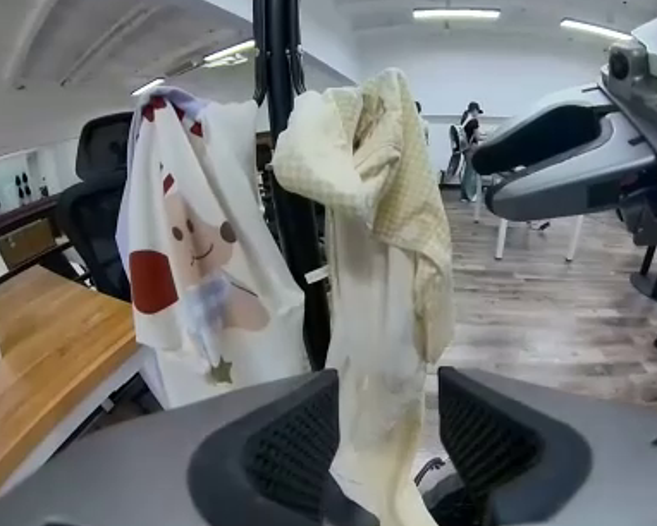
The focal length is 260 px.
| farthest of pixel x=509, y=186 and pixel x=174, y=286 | Pixel x=174, y=286. |
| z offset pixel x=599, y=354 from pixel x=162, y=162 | 64.6 cm. |
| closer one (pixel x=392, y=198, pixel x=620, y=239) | Pixel x=392, y=198. |
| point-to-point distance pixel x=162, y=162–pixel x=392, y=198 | 19.7 cm. |
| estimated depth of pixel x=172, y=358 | 22.5 cm. |
